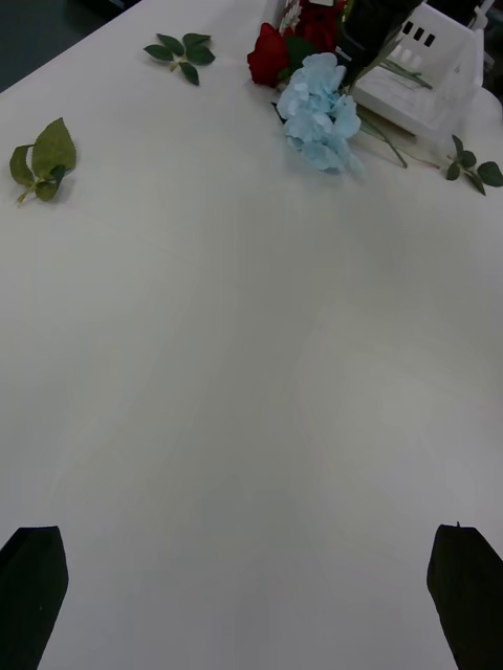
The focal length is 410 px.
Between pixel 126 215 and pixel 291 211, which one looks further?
pixel 291 211

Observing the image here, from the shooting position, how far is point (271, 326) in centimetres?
43.9

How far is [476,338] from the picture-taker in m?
0.531

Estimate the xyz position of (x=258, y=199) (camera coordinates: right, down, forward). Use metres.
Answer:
(0.012, -0.176, 0.530)

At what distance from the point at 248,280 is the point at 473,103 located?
0.810 m

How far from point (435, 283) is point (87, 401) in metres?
0.463

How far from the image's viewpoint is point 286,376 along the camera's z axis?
1.360 feet

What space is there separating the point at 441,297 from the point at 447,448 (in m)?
0.212

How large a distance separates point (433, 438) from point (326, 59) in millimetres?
521

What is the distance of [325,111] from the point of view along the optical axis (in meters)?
0.569

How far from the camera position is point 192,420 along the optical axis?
0.363 meters

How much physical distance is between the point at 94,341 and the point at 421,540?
0.350 meters

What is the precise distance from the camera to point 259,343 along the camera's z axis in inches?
16.65

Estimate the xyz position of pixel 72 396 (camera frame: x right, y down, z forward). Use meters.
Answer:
(-0.147, 0.051, 0.342)

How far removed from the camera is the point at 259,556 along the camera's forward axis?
1.071ft

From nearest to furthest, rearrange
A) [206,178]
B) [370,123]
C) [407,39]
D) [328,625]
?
[328,625] → [206,178] → [370,123] → [407,39]

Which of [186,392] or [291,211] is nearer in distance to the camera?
[186,392]

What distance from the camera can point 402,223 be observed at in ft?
1.975

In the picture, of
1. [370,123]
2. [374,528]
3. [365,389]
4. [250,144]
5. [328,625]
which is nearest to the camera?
[328,625]

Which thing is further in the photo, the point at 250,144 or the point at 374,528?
the point at 250,144

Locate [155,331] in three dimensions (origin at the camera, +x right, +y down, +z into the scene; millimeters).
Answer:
(-90, -4, 394)

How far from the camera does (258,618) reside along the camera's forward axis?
0.305 metres

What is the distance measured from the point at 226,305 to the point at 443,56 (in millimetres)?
778
